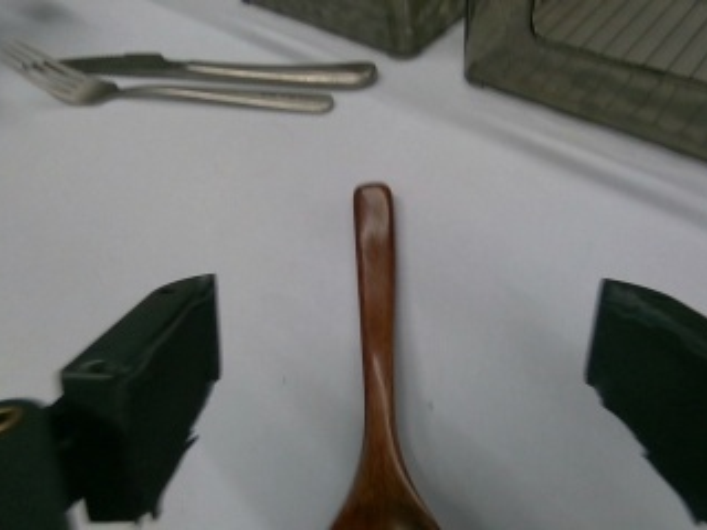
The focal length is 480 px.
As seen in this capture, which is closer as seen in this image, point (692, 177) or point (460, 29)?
point (692, 177)

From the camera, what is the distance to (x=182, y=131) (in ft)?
0.800

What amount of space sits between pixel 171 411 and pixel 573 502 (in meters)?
0.105

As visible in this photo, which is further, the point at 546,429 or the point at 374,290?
the point at 374,290

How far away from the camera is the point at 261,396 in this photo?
0.502ft

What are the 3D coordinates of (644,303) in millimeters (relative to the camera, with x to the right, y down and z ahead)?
(49, 6, 80)

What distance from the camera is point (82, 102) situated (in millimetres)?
272

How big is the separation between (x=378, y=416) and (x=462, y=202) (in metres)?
0.092

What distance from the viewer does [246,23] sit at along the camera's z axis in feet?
0.992

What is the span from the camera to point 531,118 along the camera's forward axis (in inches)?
8.33

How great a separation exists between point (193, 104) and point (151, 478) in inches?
9.00

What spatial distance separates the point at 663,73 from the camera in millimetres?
172

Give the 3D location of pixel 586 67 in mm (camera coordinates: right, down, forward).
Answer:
(92, -78, 189)

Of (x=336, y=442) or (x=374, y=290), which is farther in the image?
(x=374, y=290)

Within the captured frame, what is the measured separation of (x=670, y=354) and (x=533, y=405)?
0.237ft

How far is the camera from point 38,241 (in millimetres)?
211

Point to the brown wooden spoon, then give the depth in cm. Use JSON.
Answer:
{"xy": [376, 365], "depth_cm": 14.9}

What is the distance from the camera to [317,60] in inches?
10.40
